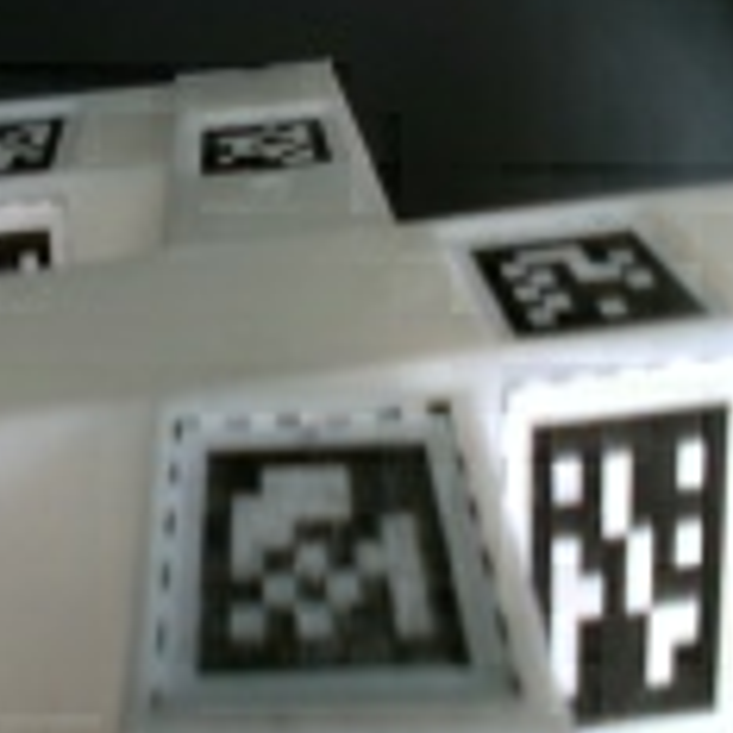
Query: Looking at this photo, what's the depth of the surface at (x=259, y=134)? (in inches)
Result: 5.7 inches.
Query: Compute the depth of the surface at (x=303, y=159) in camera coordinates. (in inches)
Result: 5.4 inches.
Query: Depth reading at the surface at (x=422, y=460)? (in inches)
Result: 3.3 inches.
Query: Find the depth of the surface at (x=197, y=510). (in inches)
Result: 3.1 inches.
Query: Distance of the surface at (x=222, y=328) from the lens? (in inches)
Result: 4.3 inches.
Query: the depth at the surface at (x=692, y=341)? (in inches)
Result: 4.1 inches.
